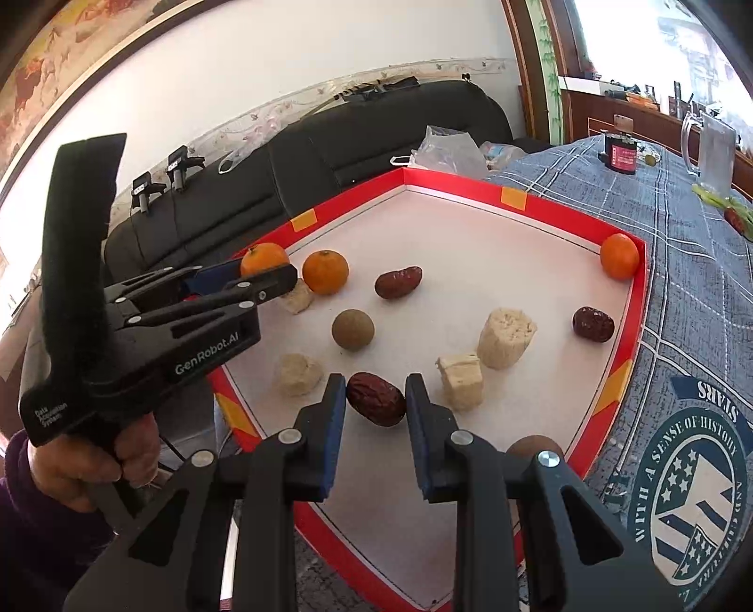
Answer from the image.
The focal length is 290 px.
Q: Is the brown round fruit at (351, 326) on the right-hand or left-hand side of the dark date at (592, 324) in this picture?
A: left
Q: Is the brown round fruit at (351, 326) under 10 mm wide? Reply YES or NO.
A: NO.
